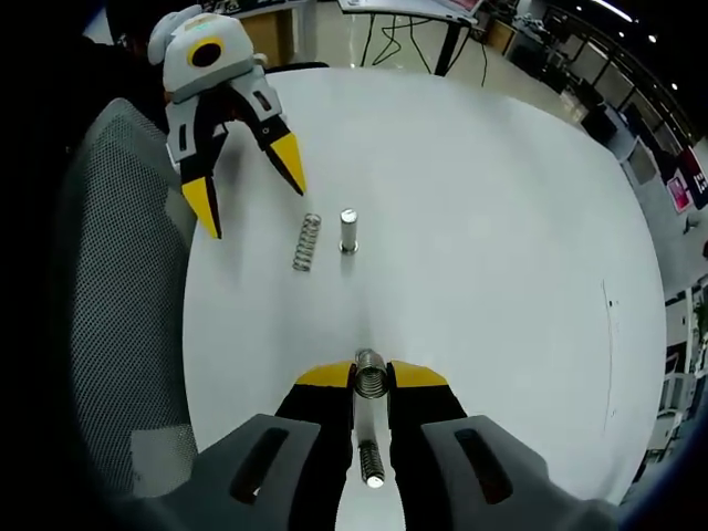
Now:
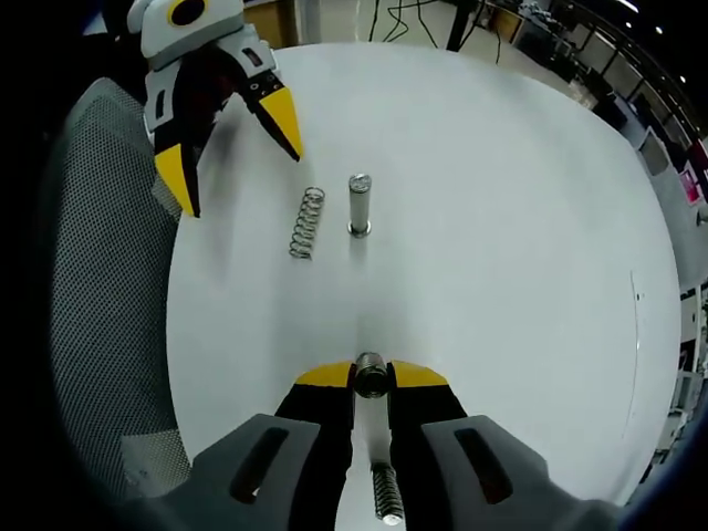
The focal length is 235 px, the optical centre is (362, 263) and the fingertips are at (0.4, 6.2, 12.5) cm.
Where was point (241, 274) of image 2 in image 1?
[252, 284]
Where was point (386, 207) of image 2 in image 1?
[376, 225]
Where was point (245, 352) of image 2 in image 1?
[253, 351]
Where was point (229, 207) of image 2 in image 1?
[239, 226]
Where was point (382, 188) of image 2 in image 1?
[372, 208]
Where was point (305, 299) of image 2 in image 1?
[306, 305]
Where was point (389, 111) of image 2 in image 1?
[379, 139]
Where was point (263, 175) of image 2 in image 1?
[268, 198]
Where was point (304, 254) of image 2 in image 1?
[305, 268]
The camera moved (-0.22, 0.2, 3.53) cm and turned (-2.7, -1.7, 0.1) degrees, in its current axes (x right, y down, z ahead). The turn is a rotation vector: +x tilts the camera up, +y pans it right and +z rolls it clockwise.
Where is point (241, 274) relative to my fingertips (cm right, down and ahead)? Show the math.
Match in image 1: (252, 284)
Lens distortion: small
Corrected for the turn = (252, 284) rotated by (2.7, 1.7, -0.1) degrees = (261, 273)
Parallax in x = 261 - 241 = 20 px
Pixels from centre = 261 - 362 = -101 px
Depth = (focal length · move right - pixels from centre · move ahead) / parallax = (235 · (-0.22) - (-101) · 3.53) / 20 = (-51.7 - (-356.53)) / 20 = 304.83 / 20 = 15.2 cm
Right of the camera ≈ -8.6 cm
Down from the camera ≈ 0.8 cm
From the fingertips = (right, down, depth) - fingertips = (-8.6, 0.8, 15.2) - (0.4, 6.2, 12.5) = (-9.0, -5.4, 2.7) cm
Between the fingers? no
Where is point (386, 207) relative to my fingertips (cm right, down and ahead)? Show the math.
Match in image 1: (376, 225)
Lens distortion: small
Corrected for the turn = (376, 225) rotated by (2.7, 1.7, -0.1) degrees = (383, 213)
Parallax in y = 213 - 207 = 6 px, too small to triangulate
Depth ≈ 17.3 cm
Right of the camera = (x - centre x) · depth / focal length = (386 - 362) · 17.3 / 235 = 1.8 cm
Down from the camera = (y - centre y) · depth / focal length = (207 - 263) · 17.3 / 235 = -4.1 cm
From the fingertips = (right, down, depth) - fingertips = (1.8, -4.1, 17.3) - (0.4, 6.2, 12.5) = (1.4, -10.3, 4.8) cm
Between the fingers? no
